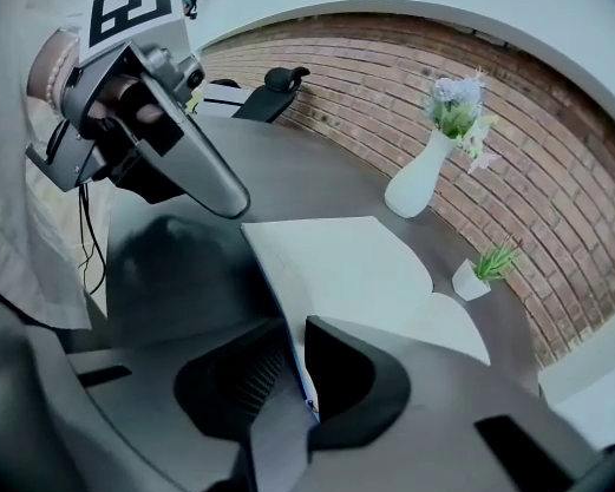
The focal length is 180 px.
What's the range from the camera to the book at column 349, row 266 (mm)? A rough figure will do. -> 191 mm
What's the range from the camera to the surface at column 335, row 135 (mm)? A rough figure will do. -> 787 mm
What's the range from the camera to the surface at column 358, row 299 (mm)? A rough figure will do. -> 166 mm
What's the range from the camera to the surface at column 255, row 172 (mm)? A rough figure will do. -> 301 mm
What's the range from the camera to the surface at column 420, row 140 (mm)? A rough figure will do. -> 544 mm
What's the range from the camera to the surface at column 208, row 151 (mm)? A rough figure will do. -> 87 mm
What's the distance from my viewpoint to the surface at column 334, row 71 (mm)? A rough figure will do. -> 665 mm
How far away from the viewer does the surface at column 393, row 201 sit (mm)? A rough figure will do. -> 395 mm
